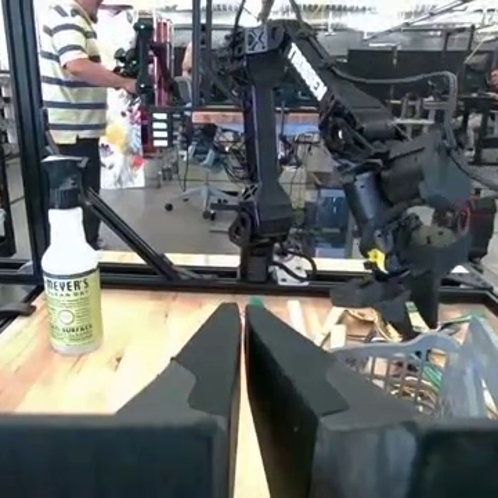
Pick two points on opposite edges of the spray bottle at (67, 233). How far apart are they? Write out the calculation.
Real span ≈ 24.1 cm
Edges: (60, 157), (78, 353)
Apparent span = √((78 - 60)² + (353 - 157)²) = 197 px
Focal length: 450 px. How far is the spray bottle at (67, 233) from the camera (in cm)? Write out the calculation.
Depth = focal length × real span / apparent span = 450 × 24.1 / 197 = 55.1 cm
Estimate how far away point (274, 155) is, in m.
0.697
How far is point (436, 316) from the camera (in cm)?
53.2
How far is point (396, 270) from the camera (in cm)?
49.3
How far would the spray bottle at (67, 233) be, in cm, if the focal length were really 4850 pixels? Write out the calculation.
Depth = focal length × real span / apparent span = 4850 × 24.1 / 197 = 593.3 cm
